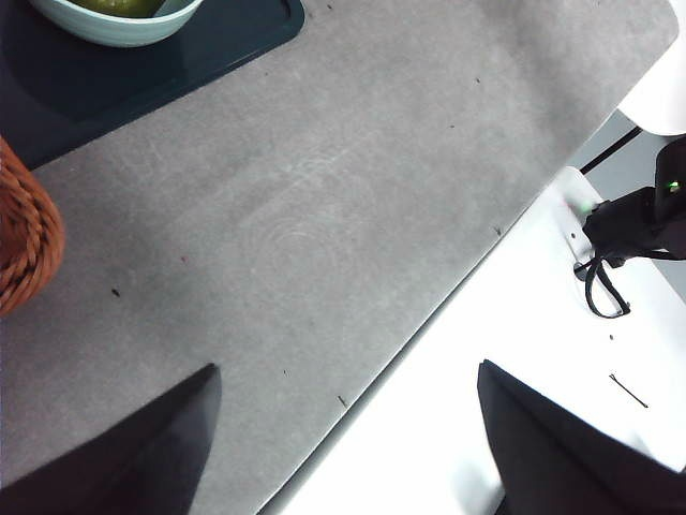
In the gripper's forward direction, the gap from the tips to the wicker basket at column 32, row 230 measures 10.4 cm.
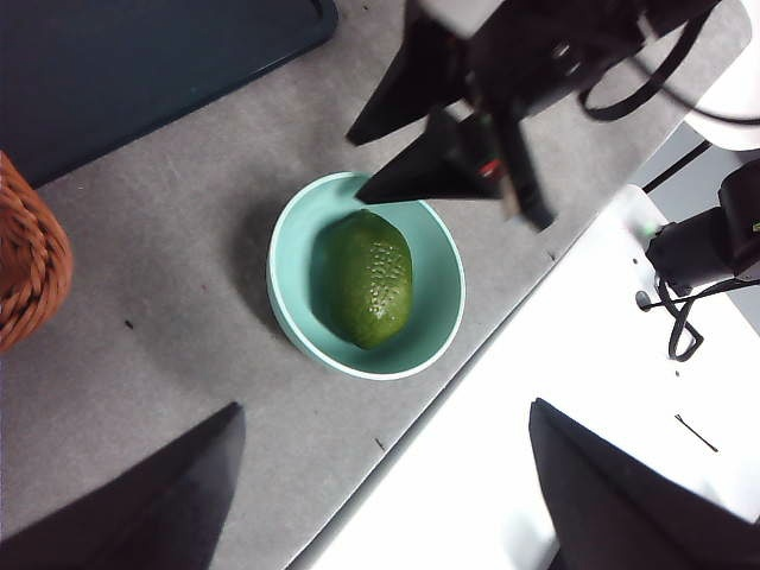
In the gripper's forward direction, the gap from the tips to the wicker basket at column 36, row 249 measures 10.5 cm.
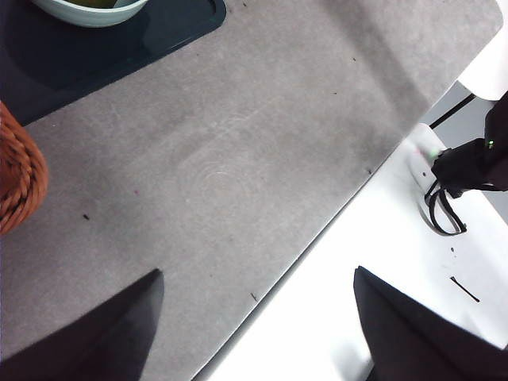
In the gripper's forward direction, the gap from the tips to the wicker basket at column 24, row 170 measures 10.4 cm.
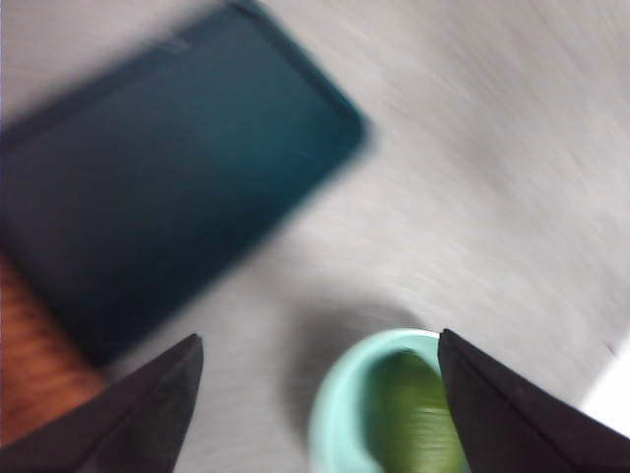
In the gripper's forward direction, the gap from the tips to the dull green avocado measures 9.3 cm.
